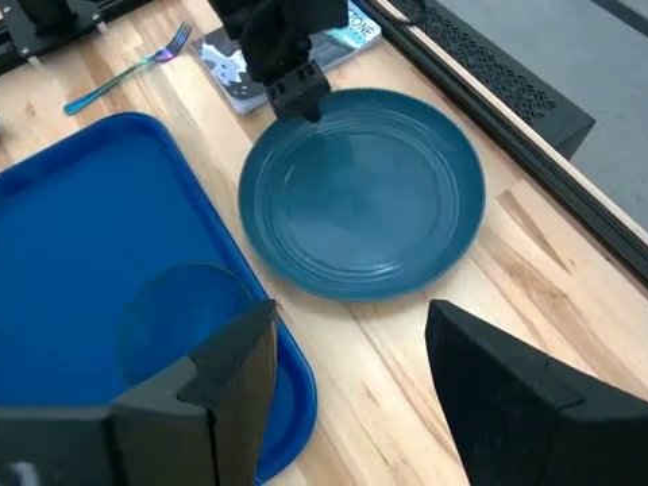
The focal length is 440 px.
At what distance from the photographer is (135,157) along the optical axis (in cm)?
54.1

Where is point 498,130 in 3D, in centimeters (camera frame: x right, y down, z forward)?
(19.5, -12.6, 49.6)

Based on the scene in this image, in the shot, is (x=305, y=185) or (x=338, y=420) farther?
(x=305, y=185)

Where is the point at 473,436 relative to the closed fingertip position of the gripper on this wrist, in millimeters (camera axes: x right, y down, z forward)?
(20, 16, -28)

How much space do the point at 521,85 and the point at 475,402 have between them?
953 millimetres

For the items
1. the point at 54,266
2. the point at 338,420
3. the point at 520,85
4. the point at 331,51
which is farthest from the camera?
the point at 520,85

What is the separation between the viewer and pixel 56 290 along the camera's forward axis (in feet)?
1.541

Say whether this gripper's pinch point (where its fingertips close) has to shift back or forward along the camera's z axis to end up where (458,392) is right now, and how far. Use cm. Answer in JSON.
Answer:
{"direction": "back", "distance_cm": 2.3}

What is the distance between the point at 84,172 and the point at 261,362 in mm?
546

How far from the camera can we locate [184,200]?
507 millimetres

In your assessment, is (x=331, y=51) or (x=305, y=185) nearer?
(x=305, y=185)

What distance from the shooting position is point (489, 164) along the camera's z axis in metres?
0.492

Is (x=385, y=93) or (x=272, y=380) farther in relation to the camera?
(x=385, y=93)

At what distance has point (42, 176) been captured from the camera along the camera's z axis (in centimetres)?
54.0

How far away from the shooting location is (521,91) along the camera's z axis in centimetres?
88.3

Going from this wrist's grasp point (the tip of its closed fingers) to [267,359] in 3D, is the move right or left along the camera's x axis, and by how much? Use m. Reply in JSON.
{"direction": "left", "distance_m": 0.019}

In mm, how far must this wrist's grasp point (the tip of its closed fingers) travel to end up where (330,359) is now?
318

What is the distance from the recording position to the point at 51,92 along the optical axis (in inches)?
23.90

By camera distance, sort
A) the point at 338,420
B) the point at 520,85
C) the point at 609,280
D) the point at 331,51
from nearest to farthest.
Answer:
the point at 338,420 → the point at 609,280 → the point at 331,51 → the point at 520,85

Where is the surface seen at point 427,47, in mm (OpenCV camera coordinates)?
(130, -246, 558)

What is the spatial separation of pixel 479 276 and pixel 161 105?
1.462 feet

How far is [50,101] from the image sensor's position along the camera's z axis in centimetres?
59.9

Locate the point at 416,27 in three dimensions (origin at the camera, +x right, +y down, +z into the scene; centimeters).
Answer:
(12.1, -28.1, 57.9)

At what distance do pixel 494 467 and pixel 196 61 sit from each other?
633 mm

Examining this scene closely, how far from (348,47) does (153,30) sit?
29.9 centimetres

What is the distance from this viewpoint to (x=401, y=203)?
0.478 m

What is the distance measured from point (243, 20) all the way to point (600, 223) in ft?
1.290
